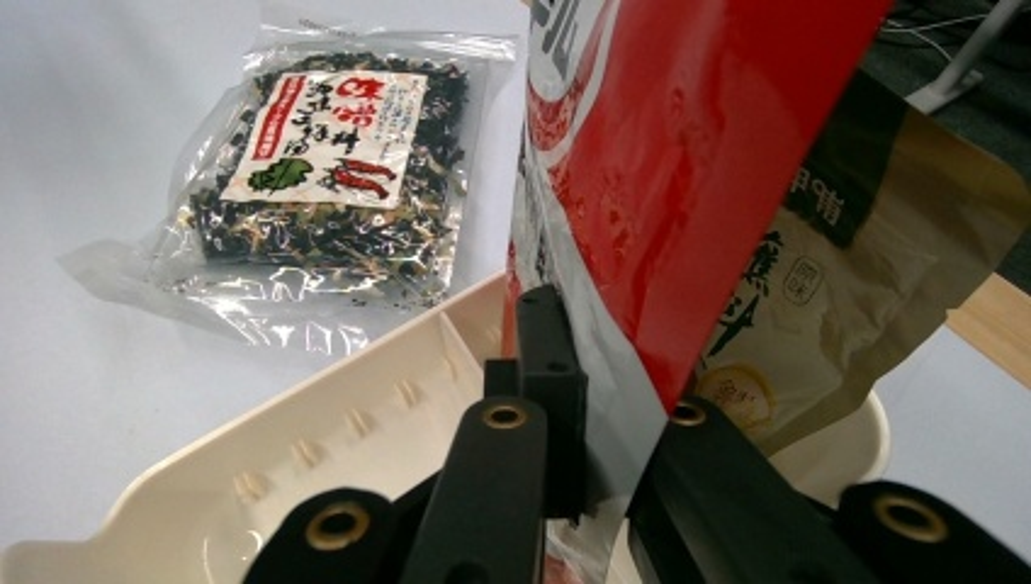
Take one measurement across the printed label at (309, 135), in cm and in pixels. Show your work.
True size ~ 9.7 cm
Edge pixels: (254, 133), (412, 141)
Apparent size = sqrt((412 - 254)**2 + (141 - 133)**2) = 158 px
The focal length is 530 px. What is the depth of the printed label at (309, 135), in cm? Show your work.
Depth = focal length * true size / apparent size = 530 * 9.7 / 158 = 32.5 cm
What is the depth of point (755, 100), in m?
0.05
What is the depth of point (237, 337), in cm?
27.6
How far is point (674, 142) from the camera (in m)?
0.06
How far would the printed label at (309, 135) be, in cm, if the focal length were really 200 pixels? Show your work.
Depth = focal length * true size / apparent size = 200 * 9.7 / 158 = 12.3 cm
